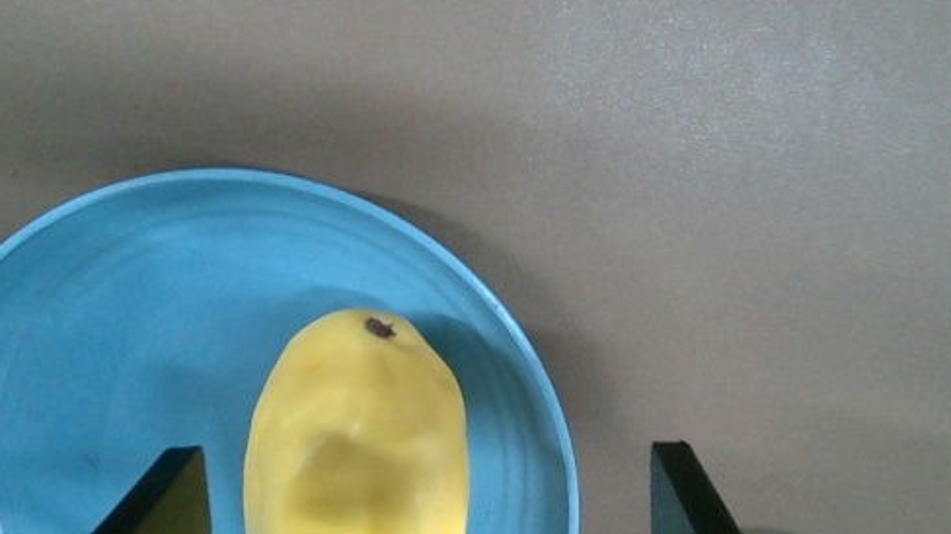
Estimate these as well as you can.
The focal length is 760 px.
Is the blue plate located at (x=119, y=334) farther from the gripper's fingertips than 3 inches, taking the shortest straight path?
Yes.
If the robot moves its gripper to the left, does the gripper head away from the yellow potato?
No.
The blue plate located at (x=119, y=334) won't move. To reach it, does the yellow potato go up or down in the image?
Up.
